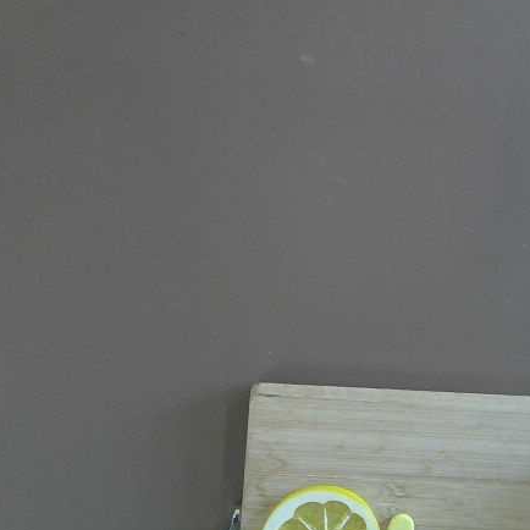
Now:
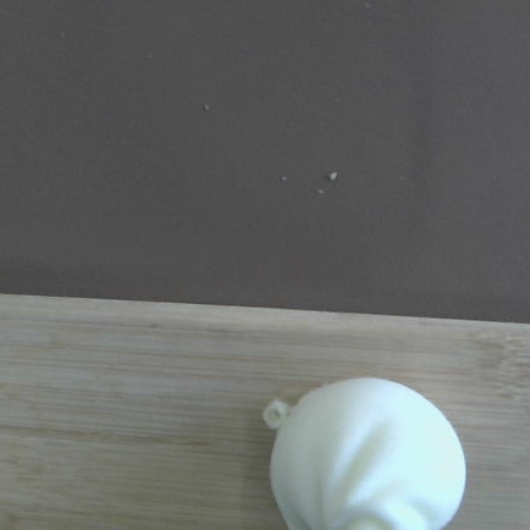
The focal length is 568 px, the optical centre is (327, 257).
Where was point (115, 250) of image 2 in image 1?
[492, 362]
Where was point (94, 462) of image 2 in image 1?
[495, 497]
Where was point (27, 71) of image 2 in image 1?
[447, 249]
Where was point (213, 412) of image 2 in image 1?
out of view
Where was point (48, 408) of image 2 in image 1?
[470, 465]
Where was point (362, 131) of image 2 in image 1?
out of view
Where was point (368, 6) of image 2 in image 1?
out of view
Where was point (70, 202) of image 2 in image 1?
[467, 331]
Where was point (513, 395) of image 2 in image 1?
out of view
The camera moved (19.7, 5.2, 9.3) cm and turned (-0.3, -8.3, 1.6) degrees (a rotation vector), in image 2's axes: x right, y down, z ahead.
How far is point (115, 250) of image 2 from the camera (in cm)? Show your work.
Same point in image 1: (492, 362)
Lens distortion: small
With the camera's turn undone = (492, 362) rotated by (0.3, 8.3, -1.6) degrees = (589, 359)
Parallax in x = 589 - 115 = 474 px
Pixels from centre = 589 - 327 = 262 px
Depth = (focal length * move right - pixels from centre * move ahead) / parallax = (568 * 19.7 - 262 * 9.3) / 474 = (11189.6 - 2436.6) / 474 = 8753 / 474 = 18.5 cm
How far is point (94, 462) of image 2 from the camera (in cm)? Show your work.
Same point in image 1: (495, 497)
Lens distortion: small
With the camera's turn undone = (495, 497) rotated by (0.3, 8.3, -1.6) degrees = (596, 501)
Parallax in x = 596 - 94 = 502 px
Pixels from centre = 596 - 327 = 269 px
Depth = (focal length * move right - pixels from centre * move ahead) / parallax = (568 * 19.7 - 269 * 9.3) / 502 = (11189.6 - 2501.7) / 502 = 8687.9 / 502 = 17.3 cm
